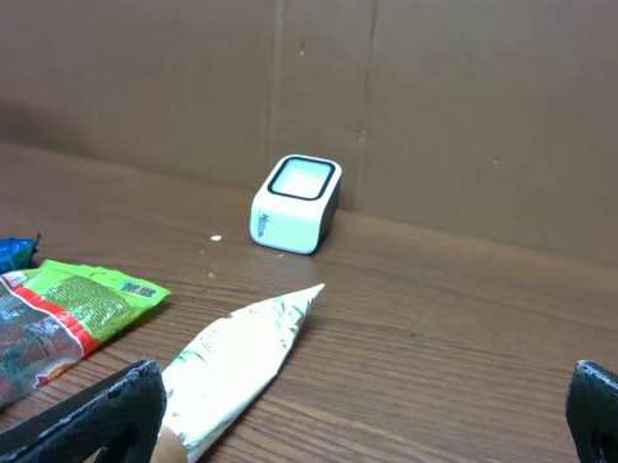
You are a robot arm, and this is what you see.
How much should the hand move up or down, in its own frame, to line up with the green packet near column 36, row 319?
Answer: Go 4.8 inches down.
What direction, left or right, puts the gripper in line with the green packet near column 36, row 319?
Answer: Hmm, left.
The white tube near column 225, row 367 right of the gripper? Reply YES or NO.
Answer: NO
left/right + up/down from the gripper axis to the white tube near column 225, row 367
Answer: Move the gripper 3.8 inches left and 5.5 inches down.
